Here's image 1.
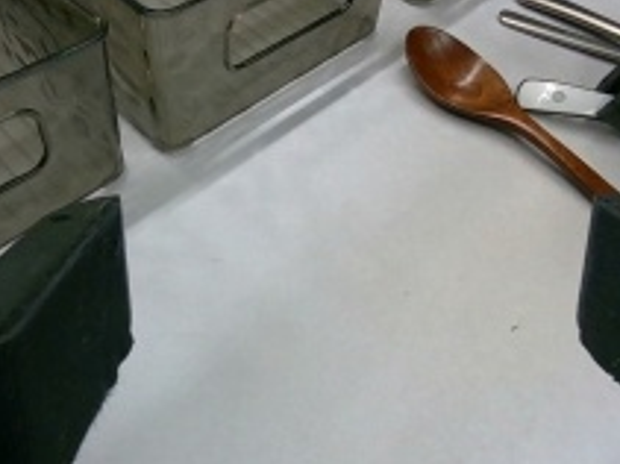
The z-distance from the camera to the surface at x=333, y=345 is 24.1 cm.
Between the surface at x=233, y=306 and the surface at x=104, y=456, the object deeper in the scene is the surface at x=233, y=306.
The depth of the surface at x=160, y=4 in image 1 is 34.8 cm.
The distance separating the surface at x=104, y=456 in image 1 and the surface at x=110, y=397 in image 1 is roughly 2.0 cm.
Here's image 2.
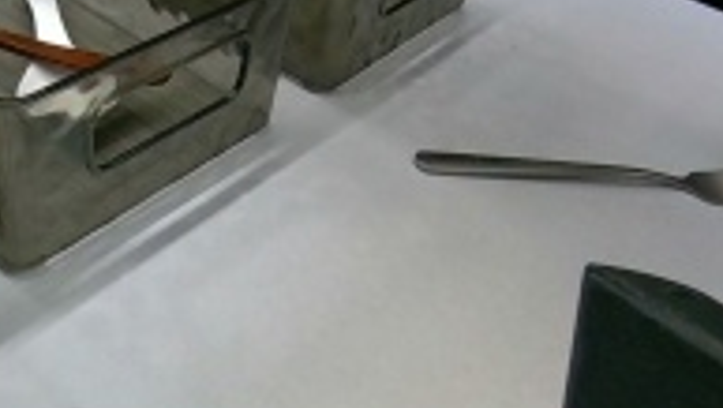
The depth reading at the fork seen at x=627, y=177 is 40.9 cm.
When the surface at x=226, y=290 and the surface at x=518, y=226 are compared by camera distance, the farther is the surface at x=518, y=226.
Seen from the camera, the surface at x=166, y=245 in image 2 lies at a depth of 30.6 cm.
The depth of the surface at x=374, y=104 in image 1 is 32.0 cm.
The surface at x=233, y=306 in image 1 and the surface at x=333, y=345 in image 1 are 4.1 cm apart.
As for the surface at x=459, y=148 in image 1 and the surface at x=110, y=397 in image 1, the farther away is the surface at x=459, y=148 in image 1.
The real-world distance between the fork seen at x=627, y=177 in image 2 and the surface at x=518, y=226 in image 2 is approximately 7.3 cm.
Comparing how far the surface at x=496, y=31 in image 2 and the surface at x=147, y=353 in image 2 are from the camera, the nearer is the surface at x=147, y=353 in image 2.
